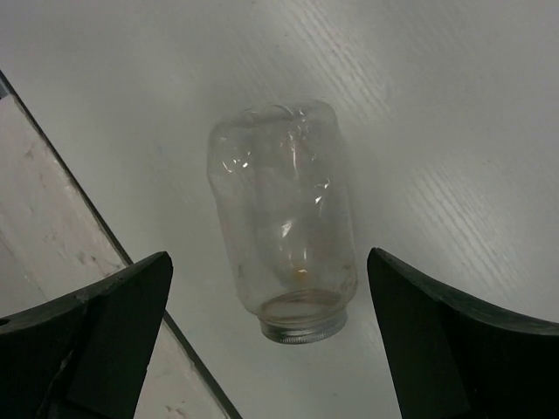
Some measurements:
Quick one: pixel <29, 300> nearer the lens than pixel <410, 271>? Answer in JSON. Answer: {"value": false}
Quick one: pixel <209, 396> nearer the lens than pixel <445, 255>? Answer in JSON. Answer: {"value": false}
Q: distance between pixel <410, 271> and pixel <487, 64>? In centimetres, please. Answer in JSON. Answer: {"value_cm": 15.6}
